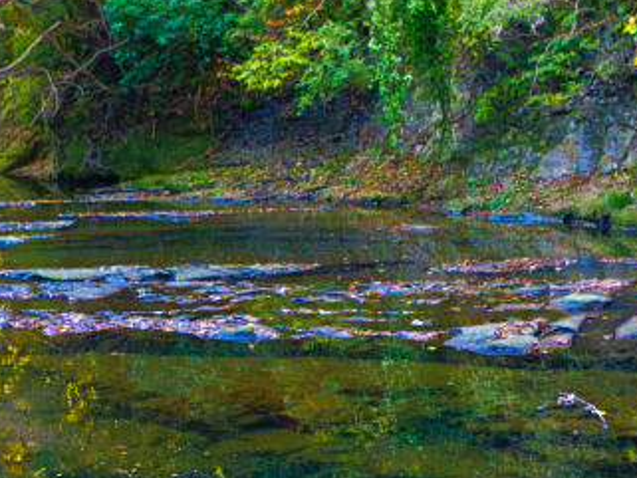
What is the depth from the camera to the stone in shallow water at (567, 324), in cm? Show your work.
Edge pixels: (549, 324), (584, 324)
Actual size across the line of sight ~ 21.9 cm
Apparent size = 584 - 549 = 35 px
Focal length ~ 860 px
Distance from the camera = focal length * actual size / apparent size = 860 * 21.9 / 35 = 538.1 cm
